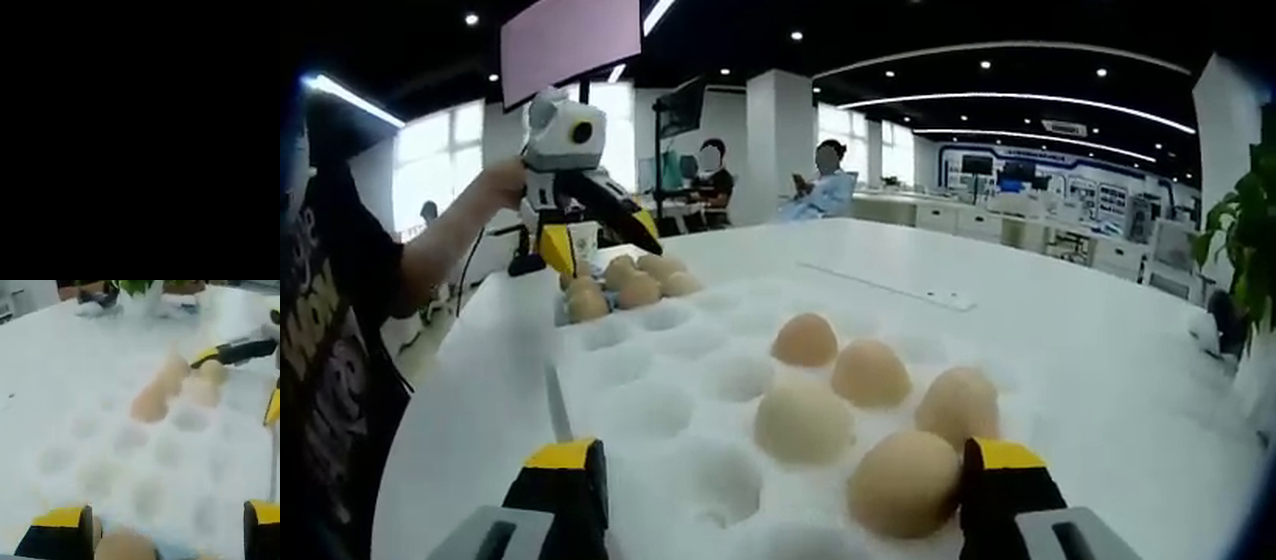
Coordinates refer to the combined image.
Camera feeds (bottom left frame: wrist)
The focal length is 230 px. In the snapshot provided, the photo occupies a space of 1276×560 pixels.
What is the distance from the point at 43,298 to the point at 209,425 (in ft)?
10.946

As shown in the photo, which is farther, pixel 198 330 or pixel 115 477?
pixel 198 330

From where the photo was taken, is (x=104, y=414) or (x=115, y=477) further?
(x=104, y=414)

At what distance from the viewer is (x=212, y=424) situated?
0.250 meters

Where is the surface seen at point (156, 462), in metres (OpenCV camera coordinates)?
(0.015, 0.040, 0.214)

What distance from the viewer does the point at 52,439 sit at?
0.788ft

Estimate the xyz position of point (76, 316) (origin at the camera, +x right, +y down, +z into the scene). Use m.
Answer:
(-0.242, -0.371, 0.773)

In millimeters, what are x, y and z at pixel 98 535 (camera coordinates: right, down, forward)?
(-32, 85, 155)

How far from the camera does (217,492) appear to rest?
0.184 m

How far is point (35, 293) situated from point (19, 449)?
3.232m

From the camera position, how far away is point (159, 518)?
167 millimetres

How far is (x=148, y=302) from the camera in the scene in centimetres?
66.3

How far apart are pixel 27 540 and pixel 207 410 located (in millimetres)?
236

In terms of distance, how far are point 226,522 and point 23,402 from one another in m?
0.340

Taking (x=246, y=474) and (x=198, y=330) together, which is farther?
(x=198, y=330)

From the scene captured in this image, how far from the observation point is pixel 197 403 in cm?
27.8

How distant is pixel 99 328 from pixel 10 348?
0.268 meters

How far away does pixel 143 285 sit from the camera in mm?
585

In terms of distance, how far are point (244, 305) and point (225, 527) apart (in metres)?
1.064

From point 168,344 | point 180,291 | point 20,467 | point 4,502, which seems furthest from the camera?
point 180,291

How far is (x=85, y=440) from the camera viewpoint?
9.38 inches

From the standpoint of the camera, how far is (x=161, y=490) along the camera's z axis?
7.45 inches

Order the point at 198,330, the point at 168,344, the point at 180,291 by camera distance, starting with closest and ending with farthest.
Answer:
the point at 168,344
the point at 198,330
the point at 180,291
